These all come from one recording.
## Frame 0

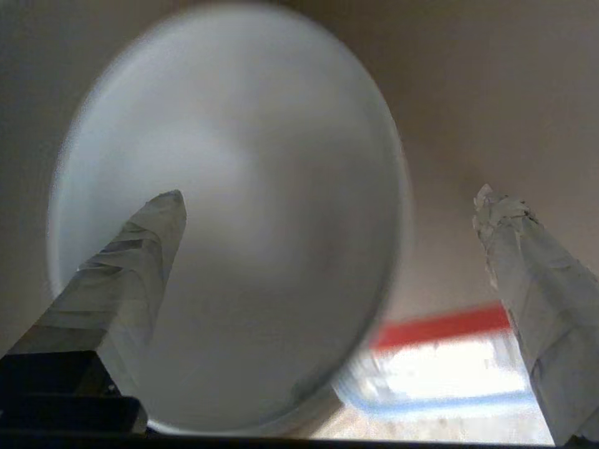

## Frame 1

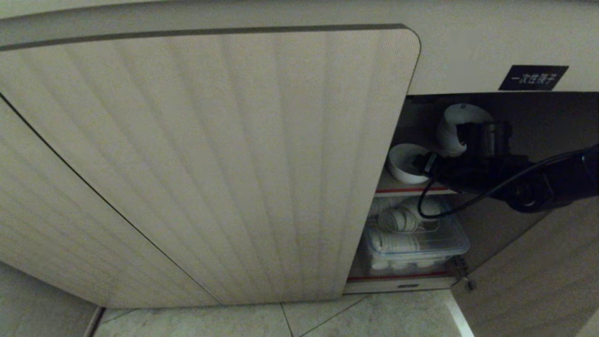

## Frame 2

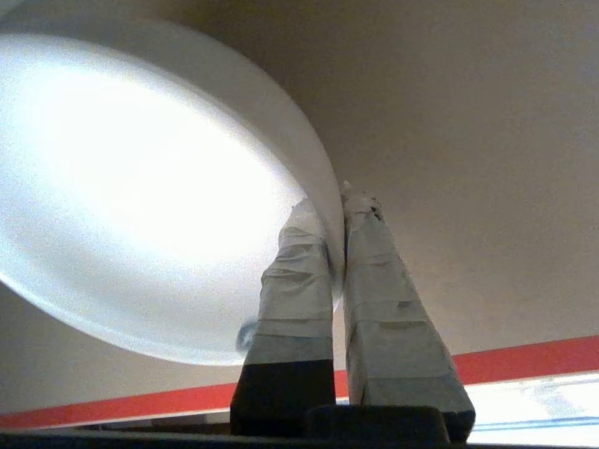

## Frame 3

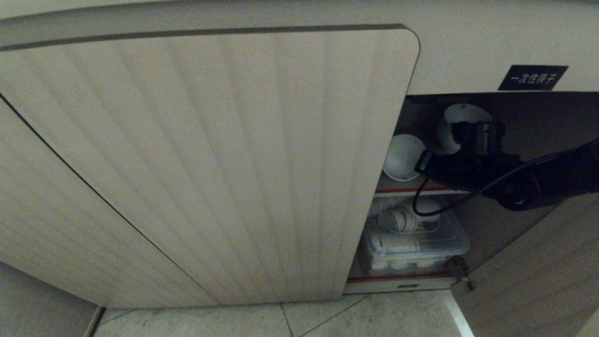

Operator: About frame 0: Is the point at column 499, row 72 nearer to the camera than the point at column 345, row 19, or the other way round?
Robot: the point at column 499, row 72
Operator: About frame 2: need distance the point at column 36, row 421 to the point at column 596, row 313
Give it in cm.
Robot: 26.5 centimetres
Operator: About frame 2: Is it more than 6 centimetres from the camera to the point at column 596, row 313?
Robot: yes
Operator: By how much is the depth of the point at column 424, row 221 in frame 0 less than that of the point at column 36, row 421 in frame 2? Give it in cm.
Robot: 6.6 centimetres
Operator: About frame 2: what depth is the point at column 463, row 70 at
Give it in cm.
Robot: 15.0 centimetres
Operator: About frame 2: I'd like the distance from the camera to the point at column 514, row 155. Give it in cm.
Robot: 13.8 centimetres
